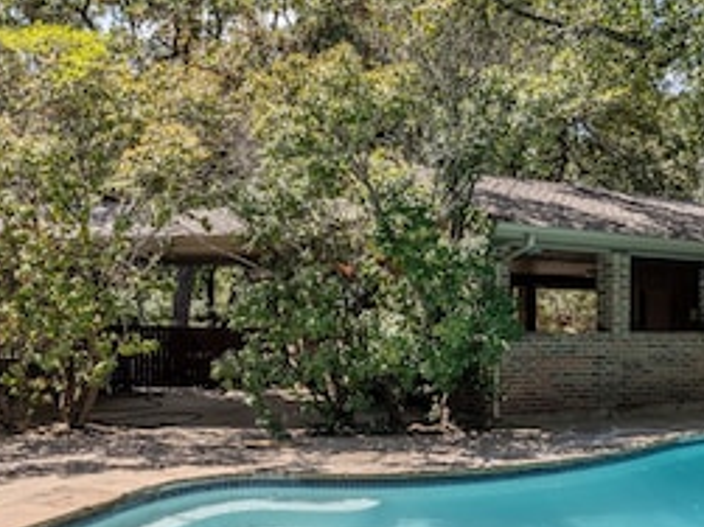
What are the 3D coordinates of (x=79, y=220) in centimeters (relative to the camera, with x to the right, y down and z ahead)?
(-311, -45, 1023)

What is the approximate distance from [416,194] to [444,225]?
62 cm

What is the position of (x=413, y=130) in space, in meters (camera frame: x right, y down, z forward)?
(0.86, -1.70, 11.02)

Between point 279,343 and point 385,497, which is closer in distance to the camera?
point 385,497

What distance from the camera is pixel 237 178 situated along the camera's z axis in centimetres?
1127

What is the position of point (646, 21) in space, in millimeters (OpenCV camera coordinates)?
(4089, -3302, 11352)

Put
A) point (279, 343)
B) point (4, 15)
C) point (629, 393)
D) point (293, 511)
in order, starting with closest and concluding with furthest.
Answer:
point (293, 511), point (279, 343), point (629, 393), point (4, 15)

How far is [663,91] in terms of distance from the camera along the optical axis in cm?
1289

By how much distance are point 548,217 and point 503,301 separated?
243 centimetres

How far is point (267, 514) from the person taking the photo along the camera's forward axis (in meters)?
7.55

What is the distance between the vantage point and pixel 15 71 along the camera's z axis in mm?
11571

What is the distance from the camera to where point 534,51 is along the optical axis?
1285cm

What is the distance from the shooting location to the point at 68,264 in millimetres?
10044

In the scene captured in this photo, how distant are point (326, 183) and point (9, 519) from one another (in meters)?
5.31

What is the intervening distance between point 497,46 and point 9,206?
692 centimetres

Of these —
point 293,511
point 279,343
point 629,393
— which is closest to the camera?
point 293,511

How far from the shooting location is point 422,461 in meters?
8.86

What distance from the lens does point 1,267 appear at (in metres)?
10.0

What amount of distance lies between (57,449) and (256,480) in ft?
9.21

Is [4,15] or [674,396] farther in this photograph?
[4,15]

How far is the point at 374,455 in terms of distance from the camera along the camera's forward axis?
9.23m

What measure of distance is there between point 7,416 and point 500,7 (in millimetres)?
8854
